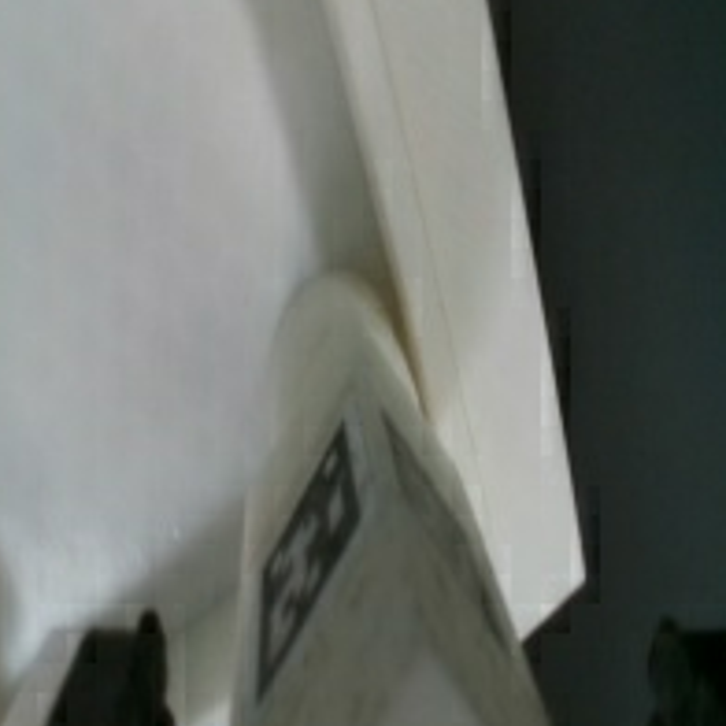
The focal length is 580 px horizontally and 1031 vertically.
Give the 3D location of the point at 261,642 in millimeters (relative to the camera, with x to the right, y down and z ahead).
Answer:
(-14, 21, 80)

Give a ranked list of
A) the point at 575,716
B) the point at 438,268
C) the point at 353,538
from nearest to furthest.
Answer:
the point at 353,538 → the point at 438,268 → the point at 575,716

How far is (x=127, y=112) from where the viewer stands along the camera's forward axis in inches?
5.03

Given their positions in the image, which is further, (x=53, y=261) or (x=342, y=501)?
(x=53, y=261)

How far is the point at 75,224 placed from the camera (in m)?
0.13

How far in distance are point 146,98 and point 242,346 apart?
0.04 meters

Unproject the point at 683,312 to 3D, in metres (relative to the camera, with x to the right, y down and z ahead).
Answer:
(0.090, -0.008, 0.163)

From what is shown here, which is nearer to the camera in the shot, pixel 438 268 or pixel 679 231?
pixel 438 268

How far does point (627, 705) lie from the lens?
19.0 cm

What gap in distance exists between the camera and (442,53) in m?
0.11

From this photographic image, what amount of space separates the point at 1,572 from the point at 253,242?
0.254 ft

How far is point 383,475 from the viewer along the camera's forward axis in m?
0.07

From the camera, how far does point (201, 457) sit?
14.6cm

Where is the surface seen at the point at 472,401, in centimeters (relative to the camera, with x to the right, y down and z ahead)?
(2.4, 0.5, 12.7)

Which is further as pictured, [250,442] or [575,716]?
[575,716]

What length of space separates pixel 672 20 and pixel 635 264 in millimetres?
36

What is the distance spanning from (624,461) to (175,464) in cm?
12.5

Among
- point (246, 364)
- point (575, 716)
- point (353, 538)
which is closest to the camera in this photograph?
point (353, 538)

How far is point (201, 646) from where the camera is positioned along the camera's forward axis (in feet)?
0.48

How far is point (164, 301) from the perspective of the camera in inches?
5.40

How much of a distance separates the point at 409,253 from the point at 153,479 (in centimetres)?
7.3

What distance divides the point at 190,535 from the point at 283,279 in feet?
0.15

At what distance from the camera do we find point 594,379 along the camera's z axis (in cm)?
16.3
